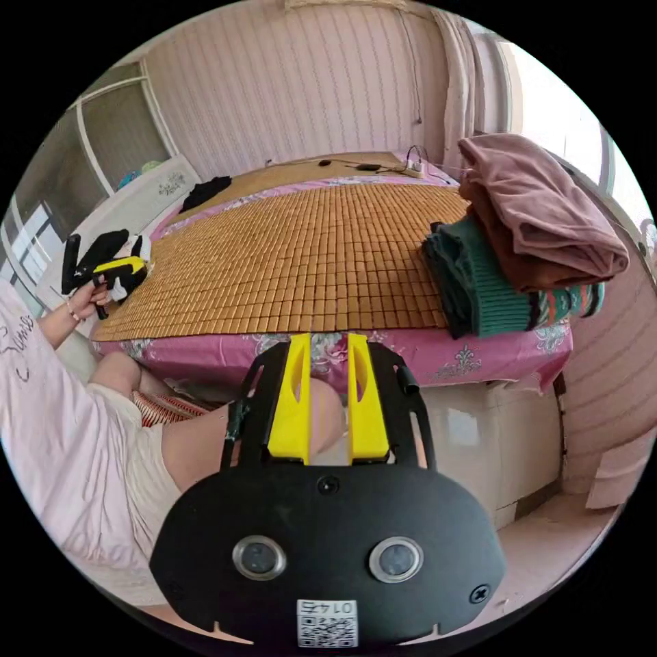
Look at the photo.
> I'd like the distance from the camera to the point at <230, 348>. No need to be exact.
Depth: 42 centimeters.
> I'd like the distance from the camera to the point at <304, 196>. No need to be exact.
Depth: 79 centimeters.
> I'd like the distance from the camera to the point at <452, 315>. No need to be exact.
Depth: 34 centimeters.
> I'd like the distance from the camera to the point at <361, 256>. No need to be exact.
Depth: 50 centimeters.
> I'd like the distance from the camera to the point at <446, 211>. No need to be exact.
Depth: 60 centimeters.
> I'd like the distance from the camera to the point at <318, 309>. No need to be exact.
Depth: 43 centimeters.
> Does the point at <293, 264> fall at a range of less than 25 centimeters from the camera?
nope
